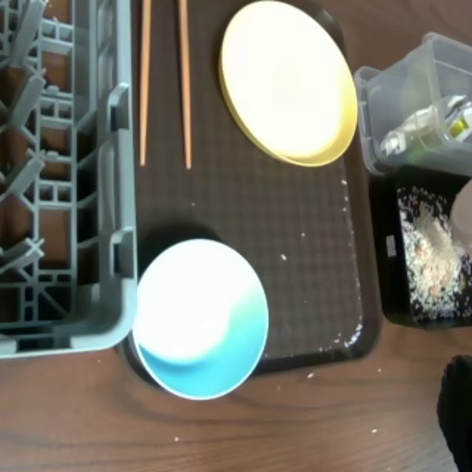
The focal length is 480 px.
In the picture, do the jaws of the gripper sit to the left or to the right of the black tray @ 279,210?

left

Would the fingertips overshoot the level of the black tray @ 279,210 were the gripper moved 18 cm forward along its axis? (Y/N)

N

